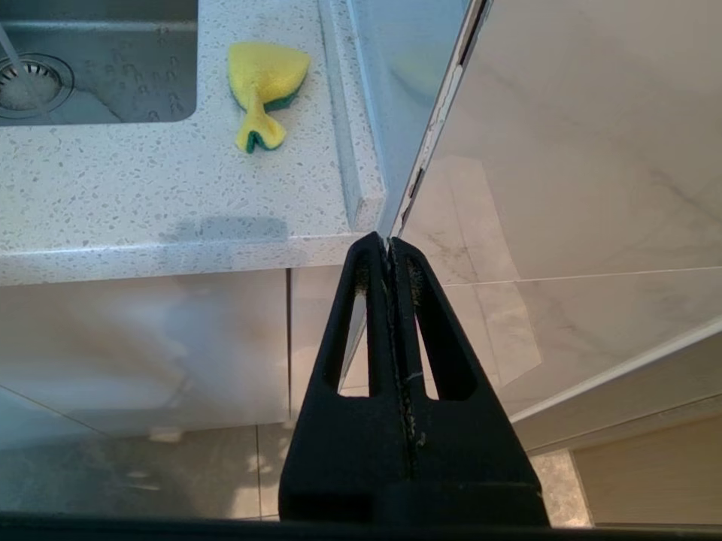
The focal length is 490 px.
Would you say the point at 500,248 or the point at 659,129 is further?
the point at 500,248

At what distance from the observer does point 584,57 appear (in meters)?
0.184

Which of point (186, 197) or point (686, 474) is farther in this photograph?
point (686, 474)

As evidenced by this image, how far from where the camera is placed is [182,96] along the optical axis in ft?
2.063

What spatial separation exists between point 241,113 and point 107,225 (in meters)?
0.122

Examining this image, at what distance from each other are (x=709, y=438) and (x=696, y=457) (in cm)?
5.6

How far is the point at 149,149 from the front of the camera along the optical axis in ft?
1.060

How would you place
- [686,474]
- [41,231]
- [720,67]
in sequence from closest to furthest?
[720,67], [41,231], [686,474]

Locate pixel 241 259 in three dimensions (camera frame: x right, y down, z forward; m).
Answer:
(-0.078, -0.007, 0.314)

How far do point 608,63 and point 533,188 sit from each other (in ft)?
0.267

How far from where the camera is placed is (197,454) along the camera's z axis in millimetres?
1091

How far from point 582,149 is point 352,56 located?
167 mm

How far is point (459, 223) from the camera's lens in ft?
0.933

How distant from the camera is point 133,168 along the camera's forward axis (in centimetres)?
31.5

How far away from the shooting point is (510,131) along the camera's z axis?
0.218m

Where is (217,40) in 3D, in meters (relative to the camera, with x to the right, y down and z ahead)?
(-0.111, -0.179, 0.375)

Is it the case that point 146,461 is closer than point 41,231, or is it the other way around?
point 41,231

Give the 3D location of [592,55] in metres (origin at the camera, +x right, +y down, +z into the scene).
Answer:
(0.086, -0.080, 0.184)

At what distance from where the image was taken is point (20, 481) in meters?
1.011

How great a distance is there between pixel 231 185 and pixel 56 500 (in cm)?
105.6

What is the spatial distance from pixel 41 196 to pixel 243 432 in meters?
0.929

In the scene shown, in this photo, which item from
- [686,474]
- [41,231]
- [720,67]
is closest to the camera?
[720,67]

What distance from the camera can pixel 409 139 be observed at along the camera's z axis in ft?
0.781
